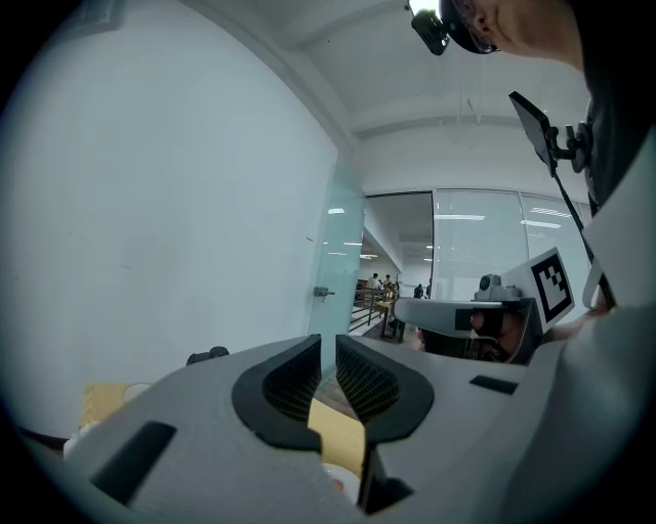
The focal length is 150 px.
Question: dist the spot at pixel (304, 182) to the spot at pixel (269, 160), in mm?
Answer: I get 346 mm.

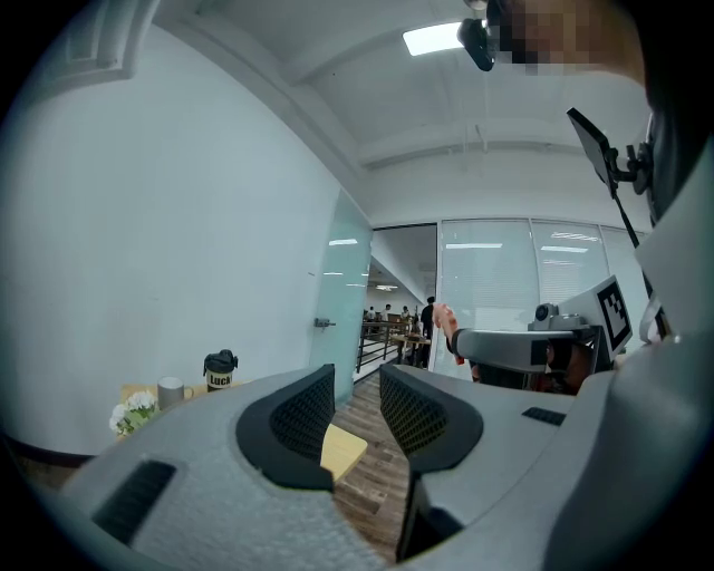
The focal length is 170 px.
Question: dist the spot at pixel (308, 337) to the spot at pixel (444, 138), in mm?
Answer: I get 2774 mm.

